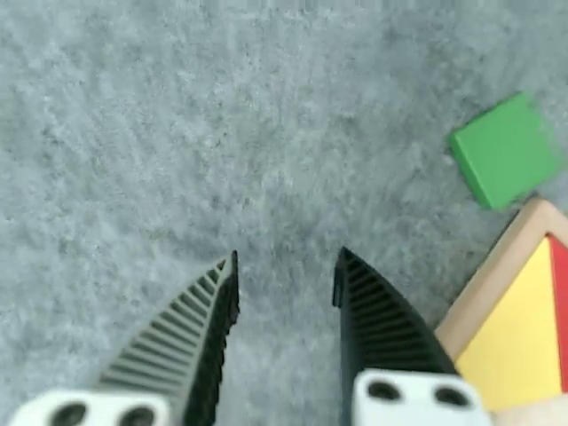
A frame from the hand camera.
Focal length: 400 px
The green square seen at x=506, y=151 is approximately 4 cm in width.
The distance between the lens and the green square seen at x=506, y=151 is 15 cm.
